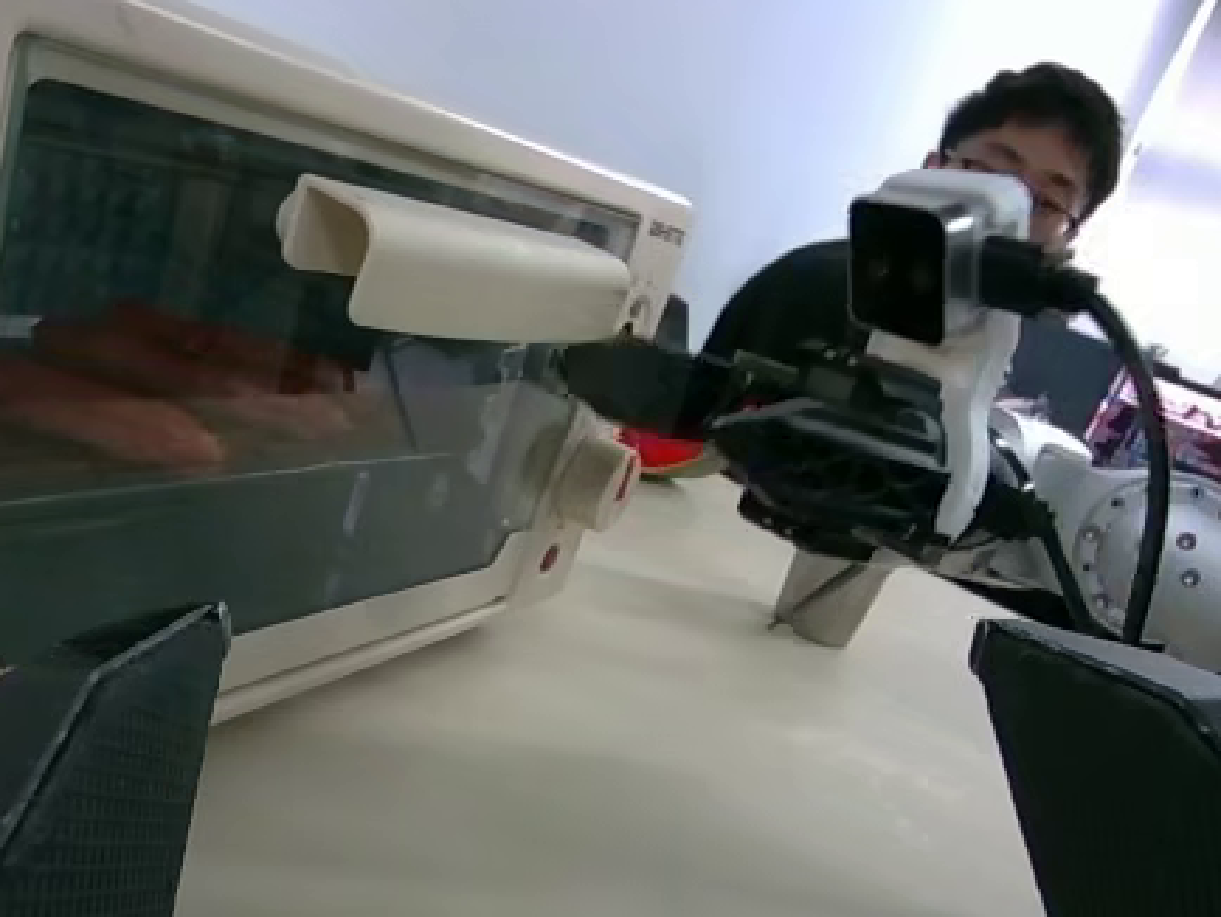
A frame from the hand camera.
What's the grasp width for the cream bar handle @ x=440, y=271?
3.0 cm
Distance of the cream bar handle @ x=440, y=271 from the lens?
26.4 cm
